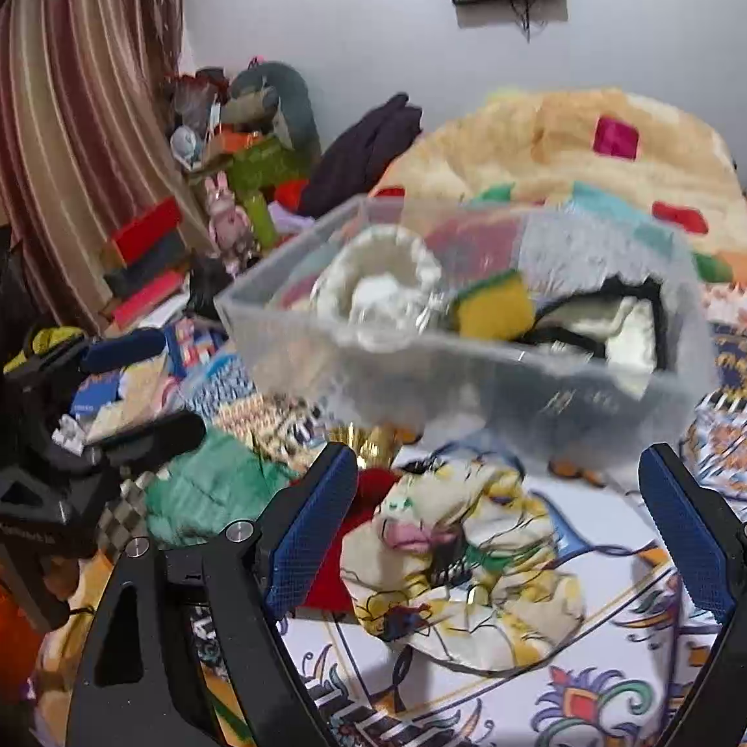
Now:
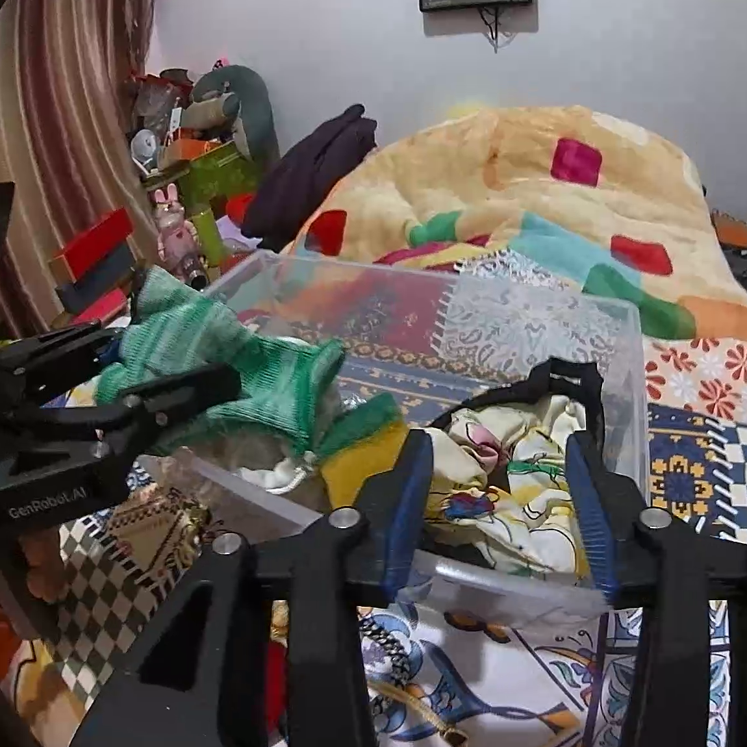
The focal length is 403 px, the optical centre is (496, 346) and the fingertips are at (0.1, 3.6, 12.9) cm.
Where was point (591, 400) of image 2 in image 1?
[655, 297]
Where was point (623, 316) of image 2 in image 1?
[671, 251]
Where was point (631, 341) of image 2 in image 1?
[680, 268]
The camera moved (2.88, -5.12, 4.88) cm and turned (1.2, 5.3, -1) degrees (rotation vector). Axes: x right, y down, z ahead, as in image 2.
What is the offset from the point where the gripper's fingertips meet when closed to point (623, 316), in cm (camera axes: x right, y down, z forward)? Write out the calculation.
In image 1: (671, 251)
Lens distortion: too large to triangulate
Depth by eye ≈ 21.2 cm
Right of the camera ≈ 6.9 cm
Down from the camera ≈ -1.7 cm
From the fingertips = (right, down, depth) - fingertips = (6.9, -1.7, 21.2) - (0.1, 3.6, 12.9) = (6.8, -5.3, 8.3) cm
Between the fingers? no
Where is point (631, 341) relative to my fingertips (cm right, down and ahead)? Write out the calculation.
In image 1: (680, 268)
Lens distortion: too large to triangulate
Depth by eye ≈ 18.9 cm
Right of the camera ≈ 6.6 cm
Down from the camera ≈ -0.2 cm
From the fingertips = (right, down, depth) - fingertips = (6.6, -0.2, 18.9) - (0.1, 3.6, 12.9) = (6.5, -3.8, 6.0) cm
Between the fingers? no
